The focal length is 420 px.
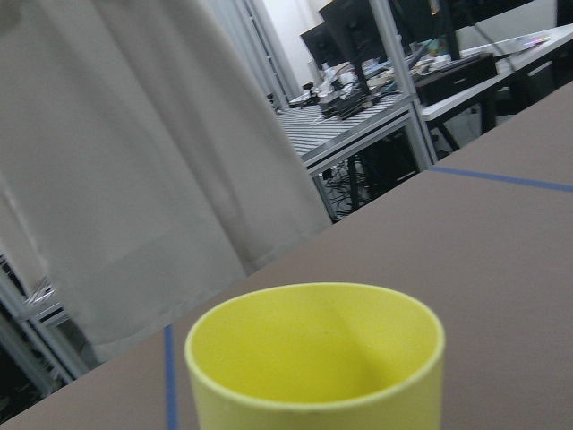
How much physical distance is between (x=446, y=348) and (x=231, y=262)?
459 millimetres

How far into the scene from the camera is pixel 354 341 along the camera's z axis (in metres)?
0.157

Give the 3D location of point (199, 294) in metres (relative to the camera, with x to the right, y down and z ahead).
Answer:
(-0.149, 0.132, 0.710)

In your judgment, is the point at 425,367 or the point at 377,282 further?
the point at 377,282

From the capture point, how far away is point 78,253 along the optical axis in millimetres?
673

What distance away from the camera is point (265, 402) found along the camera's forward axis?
0.318ft

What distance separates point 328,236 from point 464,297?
0.260m

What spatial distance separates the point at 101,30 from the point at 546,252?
2.013ft

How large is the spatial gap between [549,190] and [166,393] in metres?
0.433

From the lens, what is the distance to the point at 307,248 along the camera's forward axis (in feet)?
1.880

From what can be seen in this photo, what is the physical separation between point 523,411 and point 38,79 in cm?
69.3

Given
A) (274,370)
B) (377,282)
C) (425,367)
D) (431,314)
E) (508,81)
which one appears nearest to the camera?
(425,367)

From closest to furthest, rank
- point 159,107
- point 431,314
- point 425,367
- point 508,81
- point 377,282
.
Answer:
point 425,367, point 431,314, point 377,282, point 159,107, point 508,81

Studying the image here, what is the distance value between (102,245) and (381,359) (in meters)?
0.620

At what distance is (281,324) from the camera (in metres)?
0.159

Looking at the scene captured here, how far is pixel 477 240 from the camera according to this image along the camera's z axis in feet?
1.304

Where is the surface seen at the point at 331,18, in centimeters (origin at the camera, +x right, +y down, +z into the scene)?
(13.1, -57.6, 120.7)

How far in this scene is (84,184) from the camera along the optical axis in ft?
2.132

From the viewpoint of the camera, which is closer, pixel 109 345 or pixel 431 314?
pixel 431 314

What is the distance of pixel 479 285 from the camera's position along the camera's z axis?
341 millimetres

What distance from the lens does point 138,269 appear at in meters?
0.686

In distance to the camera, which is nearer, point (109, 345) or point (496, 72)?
point (109, 345)

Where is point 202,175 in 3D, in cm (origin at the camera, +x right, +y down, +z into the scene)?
(-13.7, -6.8, 68.1)
